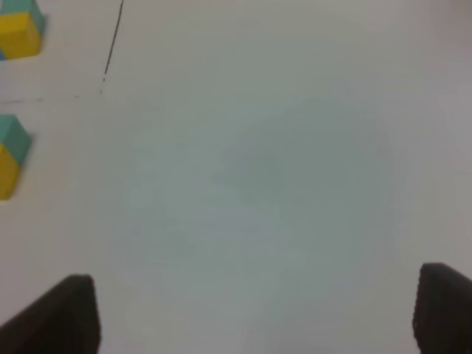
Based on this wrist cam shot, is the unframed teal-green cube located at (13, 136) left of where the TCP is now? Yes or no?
Yes
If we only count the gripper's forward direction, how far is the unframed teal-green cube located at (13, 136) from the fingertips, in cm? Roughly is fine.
34 cm
